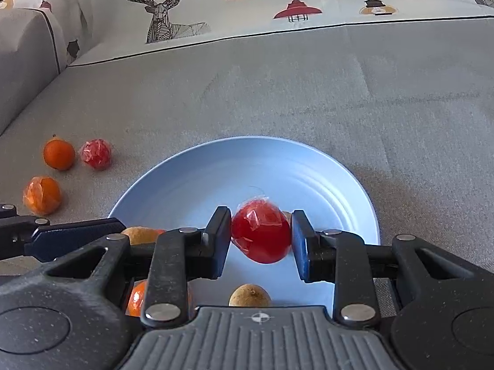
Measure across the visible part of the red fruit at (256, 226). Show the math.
Real span ≈ 2.8 cm
Edge pixels: (239, 209), (285, 255)
Span in pixels = √((285 - 239)² + (255 - 209)²) = 65 px
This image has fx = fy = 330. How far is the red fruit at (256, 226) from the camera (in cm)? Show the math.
Depth = focal length · real span / span in pixels = 330 · 2.8 / 65 = 14.2 cm
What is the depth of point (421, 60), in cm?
37.4
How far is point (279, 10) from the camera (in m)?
0.542
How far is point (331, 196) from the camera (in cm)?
23.9
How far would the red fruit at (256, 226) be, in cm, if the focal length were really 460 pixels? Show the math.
Depth = focal length · real span / span in pixels = 460 · 2.8 / 65 = 19.8 cm
